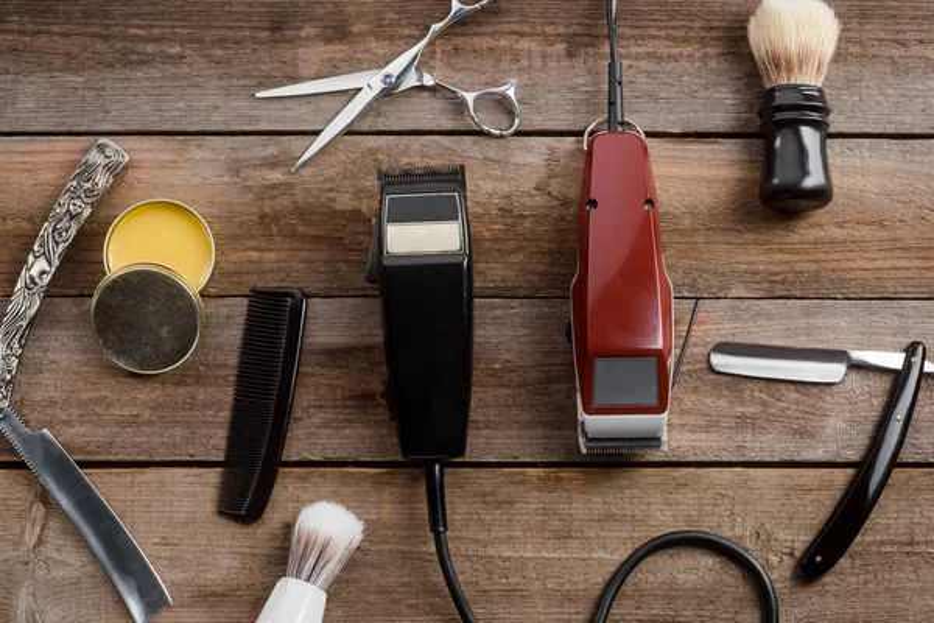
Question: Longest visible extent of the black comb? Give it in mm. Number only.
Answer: 135

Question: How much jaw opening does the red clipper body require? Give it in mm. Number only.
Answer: 54

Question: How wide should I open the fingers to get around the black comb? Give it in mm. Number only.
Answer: 33

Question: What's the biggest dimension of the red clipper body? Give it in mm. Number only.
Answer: 172

